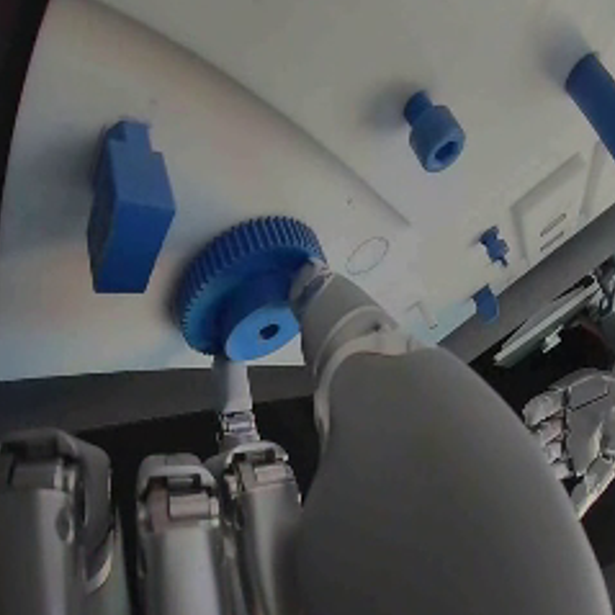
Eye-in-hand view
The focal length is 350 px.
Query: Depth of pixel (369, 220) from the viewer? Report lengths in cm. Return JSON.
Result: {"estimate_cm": 14.7}
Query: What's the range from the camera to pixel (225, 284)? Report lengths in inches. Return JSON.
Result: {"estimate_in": 4.7}
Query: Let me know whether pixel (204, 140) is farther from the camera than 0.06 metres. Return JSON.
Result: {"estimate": true}
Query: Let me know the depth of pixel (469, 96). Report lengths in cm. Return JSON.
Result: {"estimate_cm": 9.8}
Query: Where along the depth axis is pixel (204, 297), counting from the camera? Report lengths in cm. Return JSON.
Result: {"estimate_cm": 11.7}
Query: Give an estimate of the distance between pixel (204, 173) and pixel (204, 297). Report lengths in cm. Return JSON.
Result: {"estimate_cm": 3.7}
